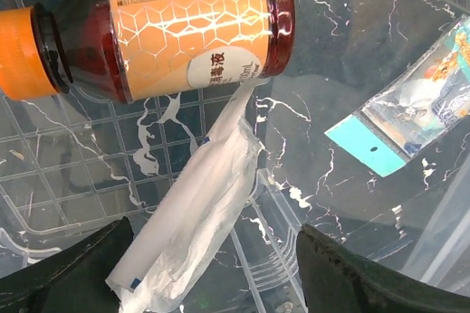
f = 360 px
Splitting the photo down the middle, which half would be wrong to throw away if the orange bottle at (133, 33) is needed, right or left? left
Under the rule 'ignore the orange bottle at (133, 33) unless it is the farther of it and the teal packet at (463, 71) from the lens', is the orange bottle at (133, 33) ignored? yes
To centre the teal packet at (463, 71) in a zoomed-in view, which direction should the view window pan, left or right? right
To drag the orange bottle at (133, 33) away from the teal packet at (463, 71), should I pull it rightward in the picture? no
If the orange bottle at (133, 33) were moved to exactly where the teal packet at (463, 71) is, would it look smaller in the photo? yes
